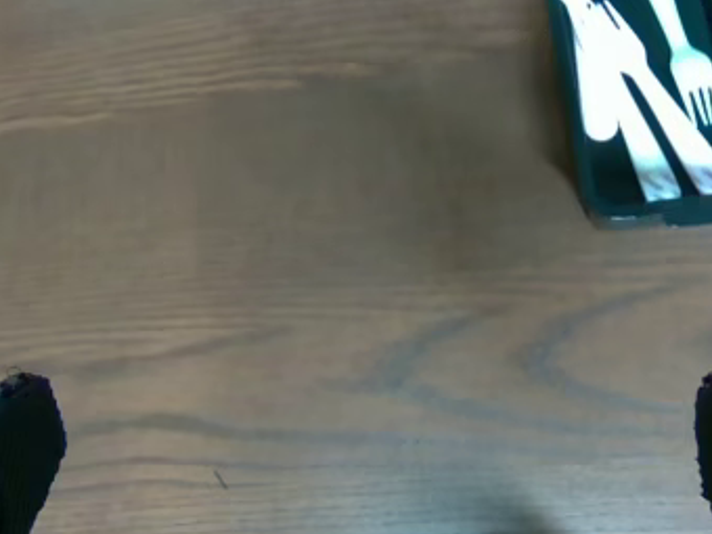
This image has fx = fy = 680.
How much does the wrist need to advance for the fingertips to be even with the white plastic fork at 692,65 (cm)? Approx. 36.6 cm.
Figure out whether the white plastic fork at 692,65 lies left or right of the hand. Right.
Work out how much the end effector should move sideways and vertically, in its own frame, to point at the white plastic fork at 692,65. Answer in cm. Right by 21.5 cm and down by 6.2 cm.
